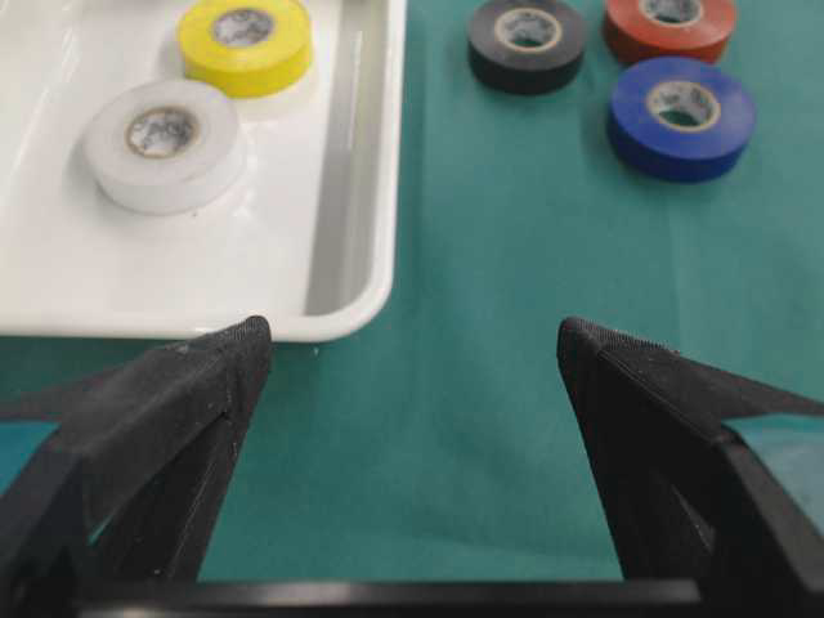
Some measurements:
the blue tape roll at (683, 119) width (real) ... 7 cm
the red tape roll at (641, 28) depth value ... 46 cm
